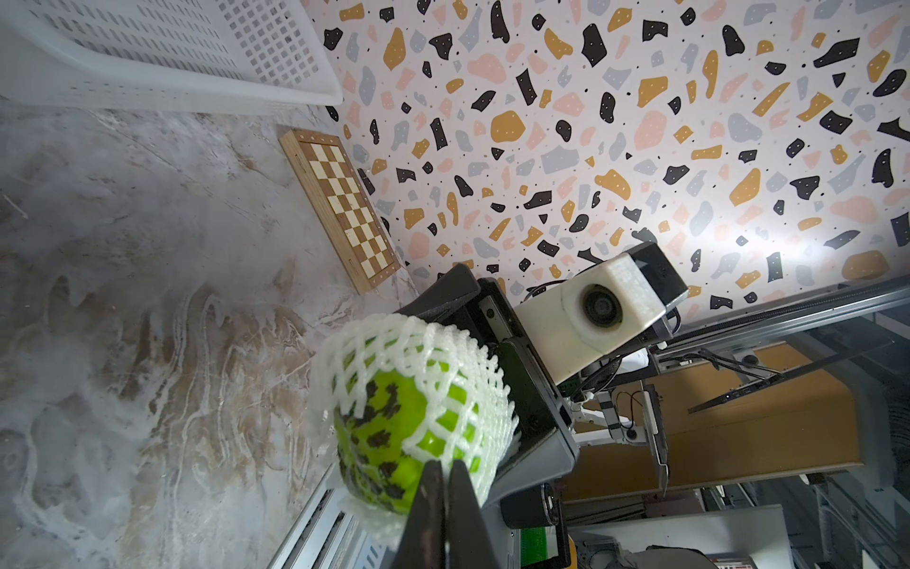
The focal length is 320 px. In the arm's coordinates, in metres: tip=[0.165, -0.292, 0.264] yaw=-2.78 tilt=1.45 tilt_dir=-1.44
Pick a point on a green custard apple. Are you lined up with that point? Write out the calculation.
Green custard apple: pixel (389, 439)
Going straight down, the gripper lands at: (387, 491)
Offset right in the picture ~ -0.010 m
Offset up in the picture ~ 0.011 m
Picture right, in the arm's axes = (cos(yaw), sin(yaw)) = (cos(-2.78), sin(-2.78)) = (-0.935, -0.354)
Picture up, in the arm's axes = (-sin(yaw), cos(yaw)) = (0.354, -0.935)
Move = offset right * picture right + offset up * picture up = -0.010 * (-0.935, -0.354) + 0.011 * (0.354, -0.935) = (0.013, -0.007) m
Target = tip + move = (0.165, -0.292) + (0.013, -0.007) = (0.178, -0.299) m
Length of the move = sqrt(0.013**2 + (-0.007)**2) = 0.015 m
Lined up (within 0.02 m)? 0.015 < 0.02, so yes
